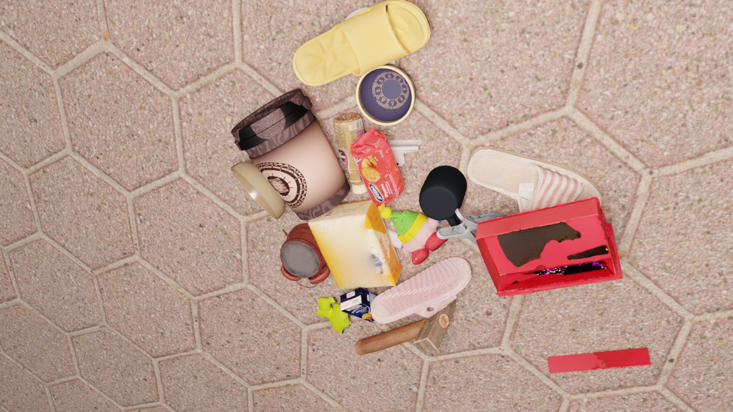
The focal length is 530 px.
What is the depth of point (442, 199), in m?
1.004
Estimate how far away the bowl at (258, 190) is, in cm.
115.8
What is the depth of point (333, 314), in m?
1.289
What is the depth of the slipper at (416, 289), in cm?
114.5
